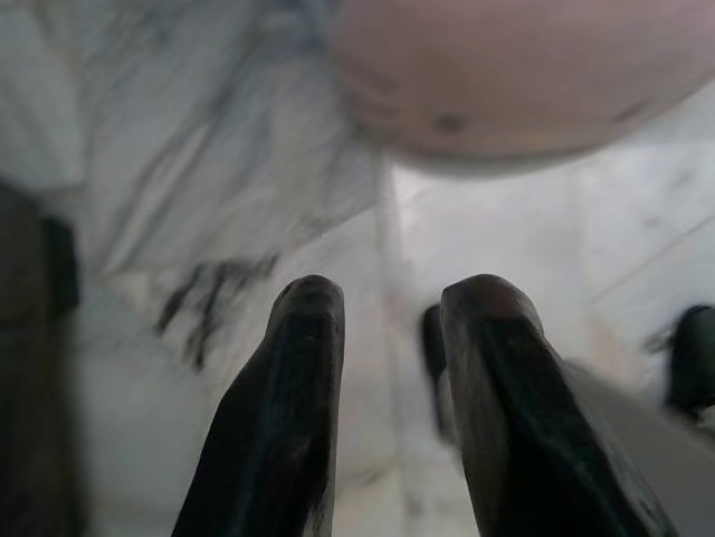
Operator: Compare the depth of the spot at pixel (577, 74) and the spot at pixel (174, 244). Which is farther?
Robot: spot at pixel (174, 244)
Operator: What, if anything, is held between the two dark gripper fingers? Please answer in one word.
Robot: Nothing
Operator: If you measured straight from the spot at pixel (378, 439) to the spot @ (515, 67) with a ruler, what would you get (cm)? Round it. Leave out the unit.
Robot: 50
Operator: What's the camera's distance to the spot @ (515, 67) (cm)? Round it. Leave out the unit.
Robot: 39
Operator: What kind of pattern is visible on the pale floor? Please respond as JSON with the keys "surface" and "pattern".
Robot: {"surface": "floor", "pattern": "dark marble-like veins and streaks"}
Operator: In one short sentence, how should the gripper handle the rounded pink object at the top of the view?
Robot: It should approach the object slowly and close on it with gentle, even pressure.
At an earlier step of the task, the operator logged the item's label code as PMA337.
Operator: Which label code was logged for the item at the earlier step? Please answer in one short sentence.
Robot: The label code logged was PMA337.
